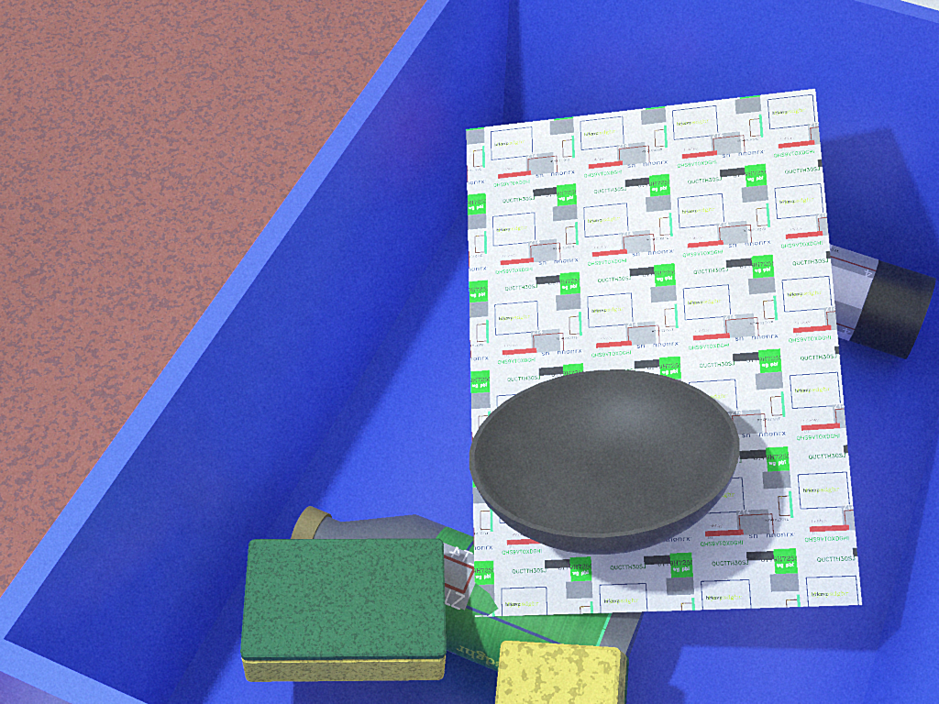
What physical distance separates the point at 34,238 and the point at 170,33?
0.473 m

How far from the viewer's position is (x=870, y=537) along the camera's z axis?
84.4 centimetres

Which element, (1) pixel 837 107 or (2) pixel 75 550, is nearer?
(2) pixel 75 550

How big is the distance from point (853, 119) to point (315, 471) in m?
0.435

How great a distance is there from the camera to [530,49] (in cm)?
96.7

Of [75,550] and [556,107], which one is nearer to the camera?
[75,550]

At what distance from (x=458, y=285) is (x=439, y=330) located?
0.044 m

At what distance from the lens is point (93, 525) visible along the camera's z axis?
0.603 meters

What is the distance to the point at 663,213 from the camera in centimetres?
77.2

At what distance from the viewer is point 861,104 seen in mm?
885

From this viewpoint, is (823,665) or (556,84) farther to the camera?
(556,84)

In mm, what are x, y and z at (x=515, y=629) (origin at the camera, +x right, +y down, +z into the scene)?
(26, 155, 736)

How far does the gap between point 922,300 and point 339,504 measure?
1.357 feet

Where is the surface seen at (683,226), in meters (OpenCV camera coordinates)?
(0.125, -0.073, 0.767)

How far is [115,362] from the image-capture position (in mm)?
1762

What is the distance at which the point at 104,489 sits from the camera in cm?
60.5

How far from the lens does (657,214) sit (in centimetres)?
77.3
